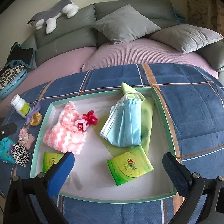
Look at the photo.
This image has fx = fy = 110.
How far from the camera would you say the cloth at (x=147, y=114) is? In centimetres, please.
It's about 20.3 centimetres away.

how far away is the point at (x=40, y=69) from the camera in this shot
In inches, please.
28.5 inches.

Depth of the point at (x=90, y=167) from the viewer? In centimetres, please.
Around 17.8 centimetres.

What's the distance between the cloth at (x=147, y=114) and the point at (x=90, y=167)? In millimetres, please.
Looks like 153 millimetres.

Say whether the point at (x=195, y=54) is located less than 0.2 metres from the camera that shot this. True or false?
False

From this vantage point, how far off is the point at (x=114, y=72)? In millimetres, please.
Roughly 372 millimetres.

